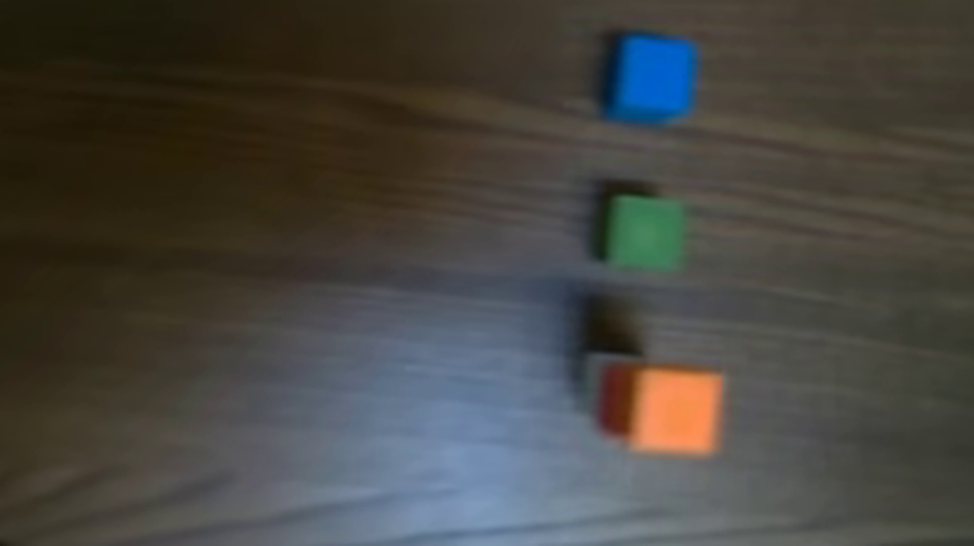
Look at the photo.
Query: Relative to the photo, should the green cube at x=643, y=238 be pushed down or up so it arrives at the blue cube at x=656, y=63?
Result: up
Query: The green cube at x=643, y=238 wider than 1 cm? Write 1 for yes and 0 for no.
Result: 1
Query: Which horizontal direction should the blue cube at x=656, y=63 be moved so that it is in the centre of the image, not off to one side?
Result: left
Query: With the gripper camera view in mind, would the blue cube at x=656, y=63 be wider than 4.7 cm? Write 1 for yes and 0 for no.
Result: 0
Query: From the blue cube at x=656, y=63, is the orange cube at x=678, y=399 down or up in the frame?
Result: down
